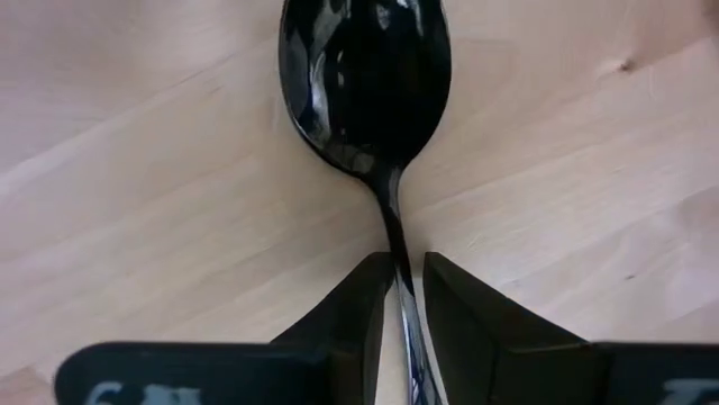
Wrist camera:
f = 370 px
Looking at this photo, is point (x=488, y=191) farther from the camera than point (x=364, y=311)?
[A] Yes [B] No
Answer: [A] Yes
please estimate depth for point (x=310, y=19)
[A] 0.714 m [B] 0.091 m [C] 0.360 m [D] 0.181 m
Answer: [B] 0.091 m
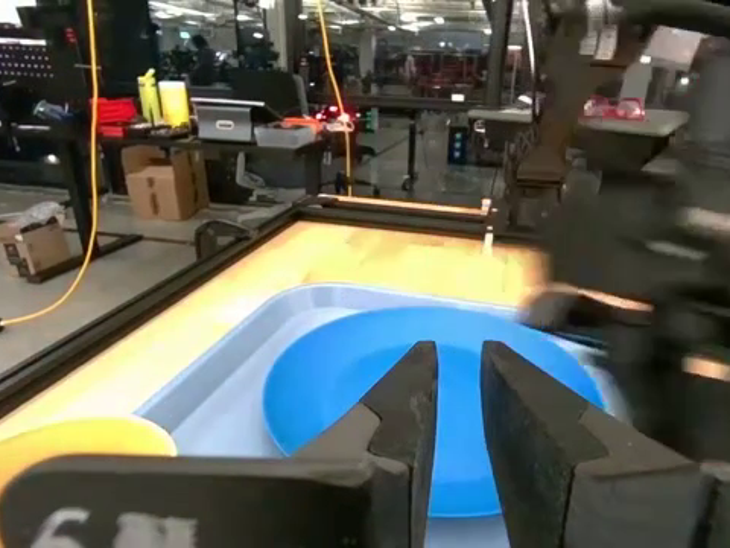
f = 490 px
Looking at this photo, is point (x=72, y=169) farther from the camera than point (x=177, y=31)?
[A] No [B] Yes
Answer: [A] No
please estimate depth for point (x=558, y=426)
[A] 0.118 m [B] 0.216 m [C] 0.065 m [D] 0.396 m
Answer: [C] 0.065 m
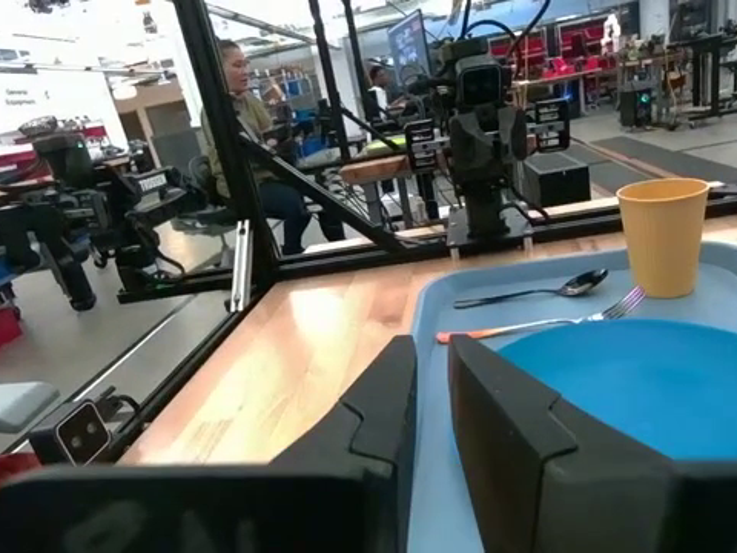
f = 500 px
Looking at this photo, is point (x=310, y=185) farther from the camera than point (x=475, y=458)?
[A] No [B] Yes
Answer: [B] Yes
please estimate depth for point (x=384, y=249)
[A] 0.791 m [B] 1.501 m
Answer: [A] 0.791 m
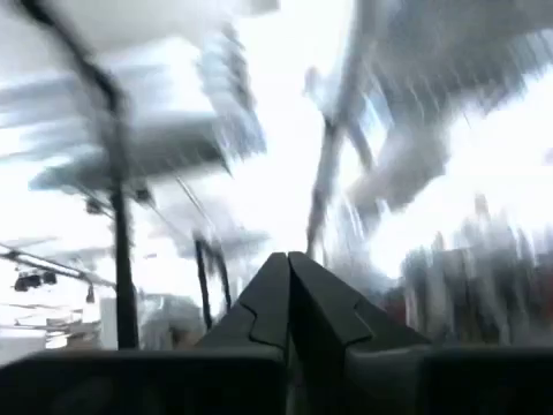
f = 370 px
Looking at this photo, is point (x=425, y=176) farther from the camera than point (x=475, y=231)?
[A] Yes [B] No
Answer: [B] No
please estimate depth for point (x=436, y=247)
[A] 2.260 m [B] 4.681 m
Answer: [A] 2.260 m
